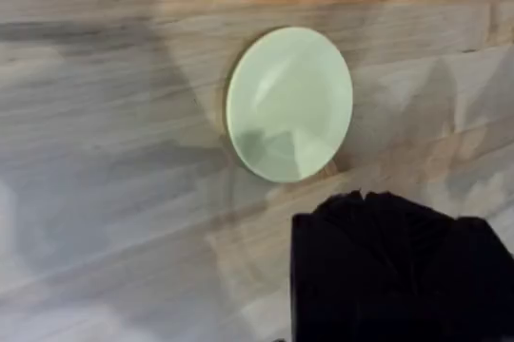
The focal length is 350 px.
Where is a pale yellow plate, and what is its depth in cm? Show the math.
Pixel: (289, 91)
Edges: (289, 28), (289, 181)
Size in pixels = 181 − 28 = 153 px
Actual size ≈ 11.5 cm
Distance = focal length × actual size / size in pixels = 350 × 11.5 / 153 = 26.3 cm
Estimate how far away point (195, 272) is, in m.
0.263
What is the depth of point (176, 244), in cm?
24.8
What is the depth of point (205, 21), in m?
0.219
